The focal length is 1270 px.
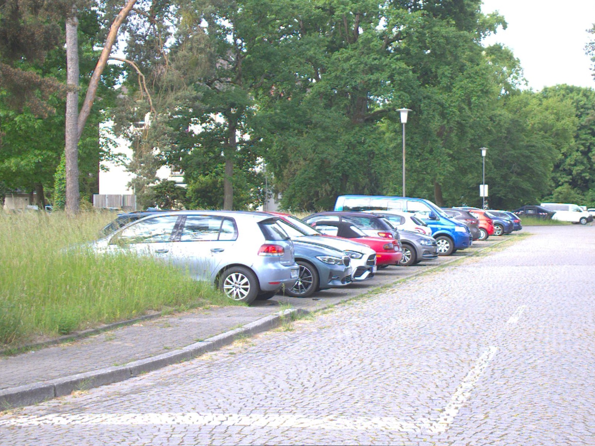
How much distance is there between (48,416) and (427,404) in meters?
2.98

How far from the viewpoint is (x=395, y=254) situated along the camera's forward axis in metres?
29.3

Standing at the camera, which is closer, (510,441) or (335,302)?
(510,441)

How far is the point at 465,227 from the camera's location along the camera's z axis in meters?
42.5

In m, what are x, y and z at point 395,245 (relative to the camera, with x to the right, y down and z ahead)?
(2.26, 0.52, 29.40)

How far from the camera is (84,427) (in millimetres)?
9326

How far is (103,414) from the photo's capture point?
9.96 metres

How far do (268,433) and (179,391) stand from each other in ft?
8.31

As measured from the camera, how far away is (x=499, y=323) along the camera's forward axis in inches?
676

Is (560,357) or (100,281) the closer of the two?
(560,357)

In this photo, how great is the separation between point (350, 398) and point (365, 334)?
214 inches

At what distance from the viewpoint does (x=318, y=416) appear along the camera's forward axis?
30.9ft

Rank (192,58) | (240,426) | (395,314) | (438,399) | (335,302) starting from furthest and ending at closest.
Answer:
(192,58) → (335,302) → (395,314) → (438,399) → (240,426)

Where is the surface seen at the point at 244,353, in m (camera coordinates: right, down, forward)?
(-0.59, 1.44, 14.16)

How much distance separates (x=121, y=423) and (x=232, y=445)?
4.59ft

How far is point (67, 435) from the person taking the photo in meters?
9.03

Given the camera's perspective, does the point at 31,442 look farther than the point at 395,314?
No

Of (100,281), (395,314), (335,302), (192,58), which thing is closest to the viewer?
(100,281)

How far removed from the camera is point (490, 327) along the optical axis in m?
16.5

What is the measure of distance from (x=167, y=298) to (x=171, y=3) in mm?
56307

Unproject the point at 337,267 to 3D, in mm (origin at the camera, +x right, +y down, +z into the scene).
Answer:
(689, 766, 22031)

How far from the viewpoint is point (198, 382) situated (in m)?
11.7

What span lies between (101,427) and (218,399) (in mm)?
1532
